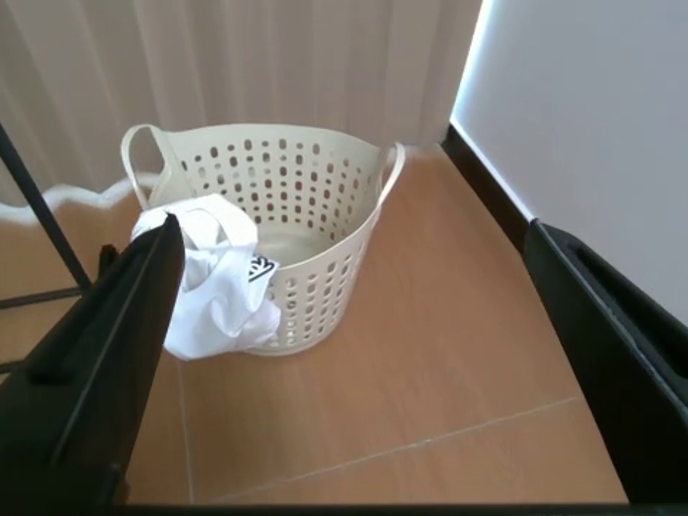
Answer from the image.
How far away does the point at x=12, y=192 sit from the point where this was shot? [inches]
43.2 inches
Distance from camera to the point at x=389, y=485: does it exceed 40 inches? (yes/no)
no
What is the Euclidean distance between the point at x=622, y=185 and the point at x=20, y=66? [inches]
48.3 inches
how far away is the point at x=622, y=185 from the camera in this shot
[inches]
34.4 inches
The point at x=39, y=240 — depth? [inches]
43.7 inches
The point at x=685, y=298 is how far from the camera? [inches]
31.4 inches
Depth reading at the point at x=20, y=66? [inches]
36.3 inches
